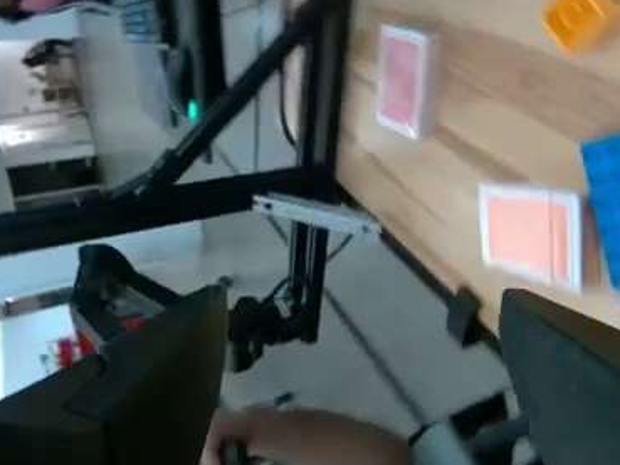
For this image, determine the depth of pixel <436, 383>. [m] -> 2.162
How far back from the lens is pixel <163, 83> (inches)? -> 41.7
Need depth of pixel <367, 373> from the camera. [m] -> 2.664
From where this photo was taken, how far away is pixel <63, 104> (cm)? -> 484.5
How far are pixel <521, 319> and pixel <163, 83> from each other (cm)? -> 106.0
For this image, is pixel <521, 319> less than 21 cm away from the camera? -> Yes.
